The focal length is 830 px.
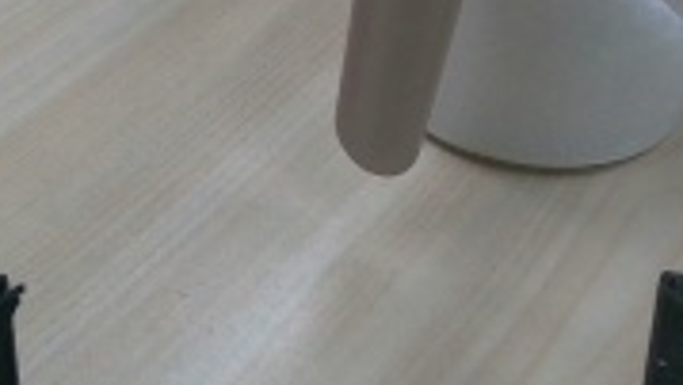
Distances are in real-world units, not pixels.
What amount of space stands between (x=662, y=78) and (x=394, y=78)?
72mm

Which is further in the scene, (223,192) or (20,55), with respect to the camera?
(20,55)

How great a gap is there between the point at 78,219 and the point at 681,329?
0.125 meters

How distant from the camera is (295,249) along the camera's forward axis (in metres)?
0.173

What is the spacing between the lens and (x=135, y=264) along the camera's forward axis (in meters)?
0.167

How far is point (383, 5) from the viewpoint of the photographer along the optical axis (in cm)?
13.3

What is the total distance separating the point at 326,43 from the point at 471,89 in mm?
51

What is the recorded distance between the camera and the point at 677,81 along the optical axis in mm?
188

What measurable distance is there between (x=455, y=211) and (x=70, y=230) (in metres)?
0.083

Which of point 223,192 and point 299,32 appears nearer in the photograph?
point 223,192

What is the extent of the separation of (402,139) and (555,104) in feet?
0.144

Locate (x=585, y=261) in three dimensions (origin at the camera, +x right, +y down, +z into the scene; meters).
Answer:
(0.050, 0.015, 0.177)

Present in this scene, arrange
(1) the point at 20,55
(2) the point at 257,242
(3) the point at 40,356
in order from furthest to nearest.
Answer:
(1) the point at 20,55, (2) the point at 257,242, (3) the point at 40,356

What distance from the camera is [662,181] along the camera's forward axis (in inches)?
7.63

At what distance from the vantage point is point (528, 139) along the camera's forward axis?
0.607 feet

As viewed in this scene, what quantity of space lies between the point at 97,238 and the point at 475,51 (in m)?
0.087

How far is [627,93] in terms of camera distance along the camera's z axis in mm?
182

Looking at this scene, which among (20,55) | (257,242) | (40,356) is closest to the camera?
(40,356)

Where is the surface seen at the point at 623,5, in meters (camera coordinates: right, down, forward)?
(0.052, -0.035, 0.163)

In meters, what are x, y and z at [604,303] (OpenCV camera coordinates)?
(0.053, 0.023, 0.171)

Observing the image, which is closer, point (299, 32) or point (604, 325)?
point (604, 325)

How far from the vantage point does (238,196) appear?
181 millimetres

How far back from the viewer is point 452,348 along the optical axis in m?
0.160
